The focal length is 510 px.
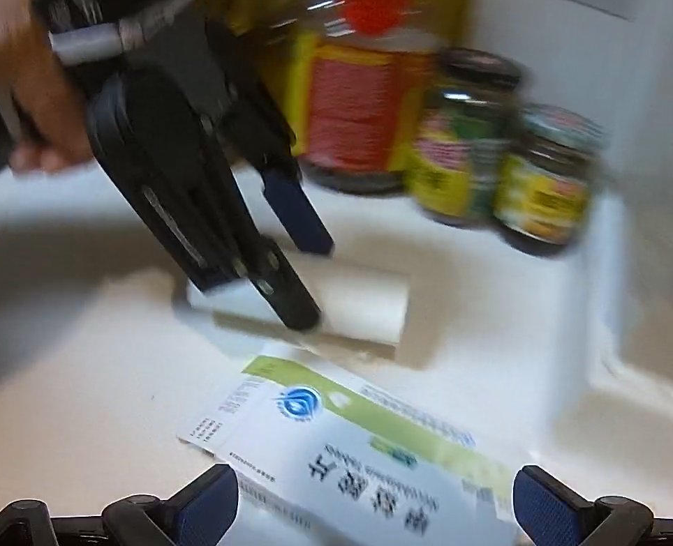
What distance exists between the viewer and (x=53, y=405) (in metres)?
0.228

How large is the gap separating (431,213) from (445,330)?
0.119 meters

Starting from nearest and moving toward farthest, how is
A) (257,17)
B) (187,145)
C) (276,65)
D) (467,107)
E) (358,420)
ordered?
(187,145), (358,420), (467,107), (257,17), (276,65)

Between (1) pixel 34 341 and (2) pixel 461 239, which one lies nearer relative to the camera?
(1) pixel 34 341

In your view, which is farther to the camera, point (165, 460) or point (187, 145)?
point (165, 460)

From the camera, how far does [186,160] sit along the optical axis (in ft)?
0.587

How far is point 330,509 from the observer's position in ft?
0.586

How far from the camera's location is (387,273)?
25.9cm

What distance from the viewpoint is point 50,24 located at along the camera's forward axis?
14.8 cm

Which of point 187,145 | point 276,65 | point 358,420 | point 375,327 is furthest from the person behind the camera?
point 276,65

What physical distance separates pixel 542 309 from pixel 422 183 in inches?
5.03

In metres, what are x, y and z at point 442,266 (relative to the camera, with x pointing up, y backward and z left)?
(0.005, -0.347, -0.071)

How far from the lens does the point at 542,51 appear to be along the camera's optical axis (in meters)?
0.355

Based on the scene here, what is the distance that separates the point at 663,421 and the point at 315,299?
6.93 inches

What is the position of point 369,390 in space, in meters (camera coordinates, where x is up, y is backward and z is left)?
(-0.051, -0.224, -0.014)

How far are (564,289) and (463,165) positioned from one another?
0.364 feet

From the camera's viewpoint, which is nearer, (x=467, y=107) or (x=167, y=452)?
(x=167, y=452)

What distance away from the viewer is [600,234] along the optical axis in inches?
11.93

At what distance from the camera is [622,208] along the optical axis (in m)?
0.304

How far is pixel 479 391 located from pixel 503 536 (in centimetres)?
9.8

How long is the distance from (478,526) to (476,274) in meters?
0.198

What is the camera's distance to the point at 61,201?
0.371m

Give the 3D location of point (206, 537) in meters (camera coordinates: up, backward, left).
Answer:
(-0.059, -0.104, 0.031)
